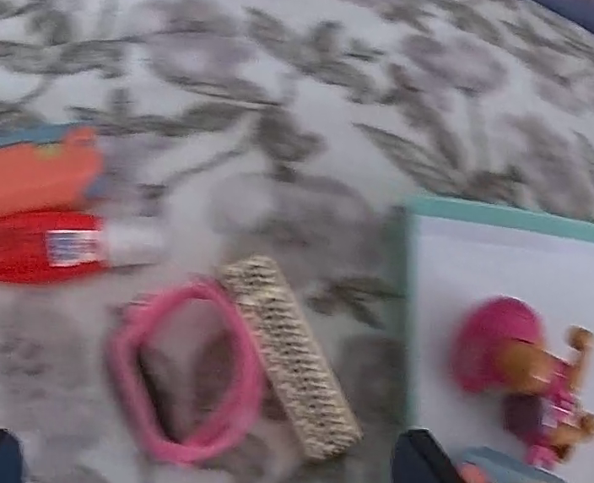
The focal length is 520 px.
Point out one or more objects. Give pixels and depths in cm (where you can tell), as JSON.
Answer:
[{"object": "patterned bar", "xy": [291, 358], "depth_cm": 18.6}, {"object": "pink band", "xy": [181, 383]}, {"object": "red tube", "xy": [46, 248], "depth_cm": 17.8}]

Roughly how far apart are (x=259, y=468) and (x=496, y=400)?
0.108 metres

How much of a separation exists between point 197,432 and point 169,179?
11.1cm

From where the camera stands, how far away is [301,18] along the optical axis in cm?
28.5

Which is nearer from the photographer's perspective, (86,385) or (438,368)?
(86,385)

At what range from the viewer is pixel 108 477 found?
0.166m

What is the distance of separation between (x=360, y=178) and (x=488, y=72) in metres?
0.136

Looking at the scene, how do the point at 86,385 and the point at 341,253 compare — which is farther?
the point at 341,253

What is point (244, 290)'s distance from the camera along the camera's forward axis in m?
0.193

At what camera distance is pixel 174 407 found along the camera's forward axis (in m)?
0.182

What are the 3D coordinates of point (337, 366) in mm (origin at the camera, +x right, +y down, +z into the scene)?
(17, 49, 203)

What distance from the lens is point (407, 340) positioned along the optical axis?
0.187m

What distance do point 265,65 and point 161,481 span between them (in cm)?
20.4

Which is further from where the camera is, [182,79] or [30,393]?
[182,79]

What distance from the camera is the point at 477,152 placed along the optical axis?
0.886 ft

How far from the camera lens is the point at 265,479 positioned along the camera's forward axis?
0.179m

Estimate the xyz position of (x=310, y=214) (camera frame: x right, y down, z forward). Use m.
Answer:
(0.006, -0.012, 0.229)

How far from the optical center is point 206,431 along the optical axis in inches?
6.41
